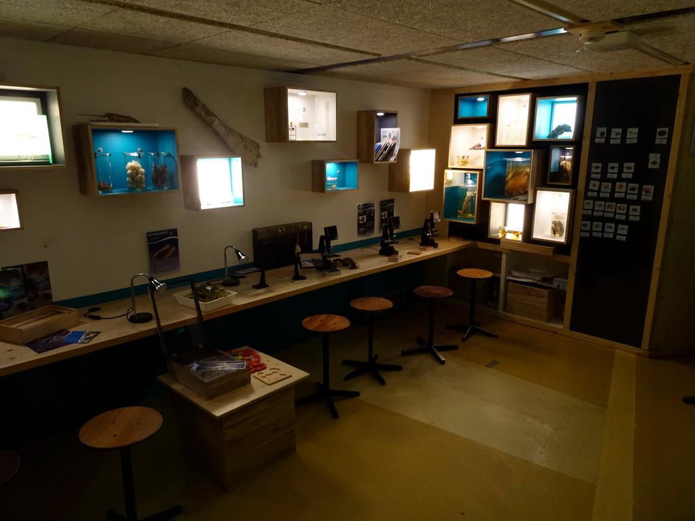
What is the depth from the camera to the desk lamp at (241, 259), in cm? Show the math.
Opposite edges: (232, 245), (230, 286)
Physical span parallel to the image plane ≈ 33.9 cm
Span in the image = √((232 - 230)² + (286 - 245)²) = 41 px
Focal length ≈ 490 px
Distance from the camera = focal length · physical span / span in the image = 490 · 33.9 / 41 = 405.1 cm
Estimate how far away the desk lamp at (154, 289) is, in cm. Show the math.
Opposite edges: (143, 272), (143, 323)
Physical span parallel to the image plane ≈ 33.3 cm
Span in the image = 323 - 272 = 51 px
Distance from the camera = focal length · physical span / span in the image = 490 · 33.3 / 51 = 319.9 cm
